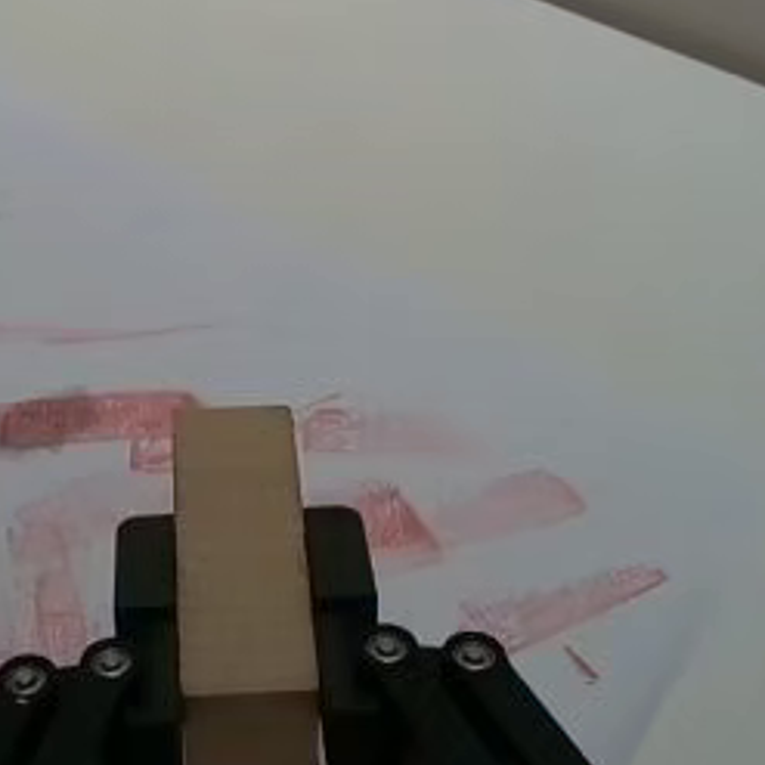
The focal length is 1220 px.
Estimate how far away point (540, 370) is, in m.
0.261
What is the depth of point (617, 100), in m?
0.343
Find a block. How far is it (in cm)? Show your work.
Position in the image: (249, 667)
Opposite edges: (176, 601), (309, 594)
Size in the image = √((309 − 176)² + (601 − 594)²) = 133 px
Actual size ≈ 1.7 cm
Depth = focal length × actual size ÷ size in the image = 1220 × 1.7 ÷ 133 = 15.6 cm
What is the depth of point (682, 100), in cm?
34.4
